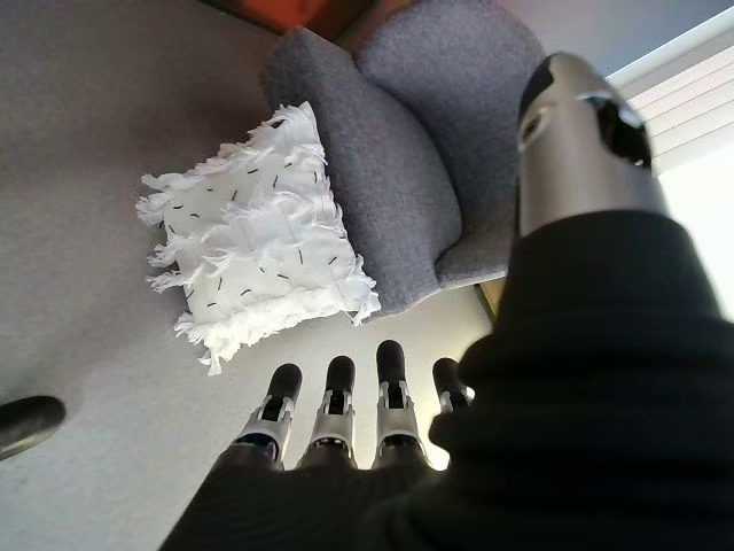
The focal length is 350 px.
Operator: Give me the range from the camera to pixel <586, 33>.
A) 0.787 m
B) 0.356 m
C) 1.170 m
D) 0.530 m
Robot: C
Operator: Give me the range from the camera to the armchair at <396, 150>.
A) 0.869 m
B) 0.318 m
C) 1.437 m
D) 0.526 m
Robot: A
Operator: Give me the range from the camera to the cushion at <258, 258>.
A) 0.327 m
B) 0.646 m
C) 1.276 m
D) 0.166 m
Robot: B
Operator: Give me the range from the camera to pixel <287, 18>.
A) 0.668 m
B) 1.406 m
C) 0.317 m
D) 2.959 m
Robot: B
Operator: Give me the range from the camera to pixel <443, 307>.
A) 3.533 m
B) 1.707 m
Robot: B
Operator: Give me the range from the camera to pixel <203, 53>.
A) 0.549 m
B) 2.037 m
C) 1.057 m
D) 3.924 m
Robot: C
